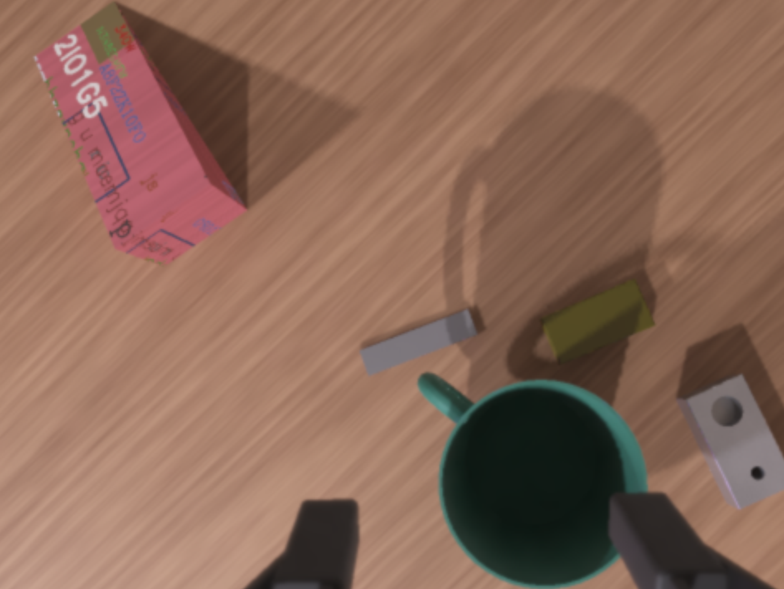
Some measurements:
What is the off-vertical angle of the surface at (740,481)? about 90 deg
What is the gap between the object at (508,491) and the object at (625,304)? about 0.016 m
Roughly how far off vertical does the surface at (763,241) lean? about 90 deg
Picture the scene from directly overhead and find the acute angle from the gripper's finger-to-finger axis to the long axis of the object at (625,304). about 21 deg
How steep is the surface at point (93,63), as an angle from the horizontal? about 20 deg
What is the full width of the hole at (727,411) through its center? about 0.016 m
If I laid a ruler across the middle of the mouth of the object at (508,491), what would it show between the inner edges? about 0.082 m
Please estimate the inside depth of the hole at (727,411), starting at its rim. about 0.012 m
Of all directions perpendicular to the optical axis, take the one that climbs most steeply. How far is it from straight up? about 79 deg
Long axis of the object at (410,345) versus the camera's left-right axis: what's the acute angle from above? about 20 deg
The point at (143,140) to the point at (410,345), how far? about 0.184 m
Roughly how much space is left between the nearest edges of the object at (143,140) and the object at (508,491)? about 0.147 m
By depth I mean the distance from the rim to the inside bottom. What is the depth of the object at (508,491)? about 0.104 m
